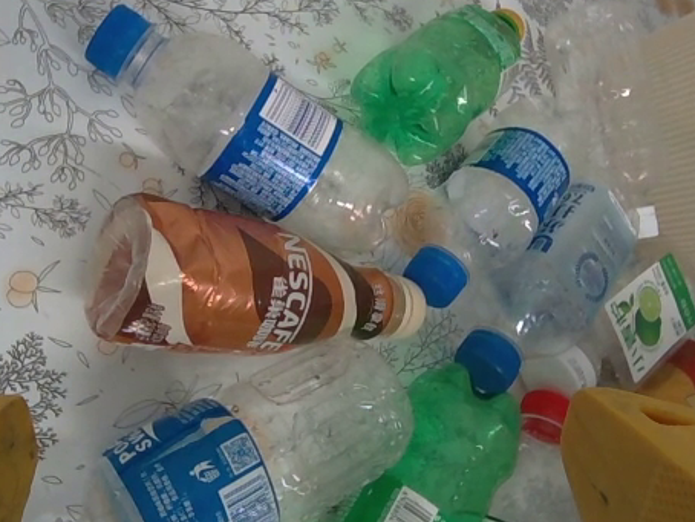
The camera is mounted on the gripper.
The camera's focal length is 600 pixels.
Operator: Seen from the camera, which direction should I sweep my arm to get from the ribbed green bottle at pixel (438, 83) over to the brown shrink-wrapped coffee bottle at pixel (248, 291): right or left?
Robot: left
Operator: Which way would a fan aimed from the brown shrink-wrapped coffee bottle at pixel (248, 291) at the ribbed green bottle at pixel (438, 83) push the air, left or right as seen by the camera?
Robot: right
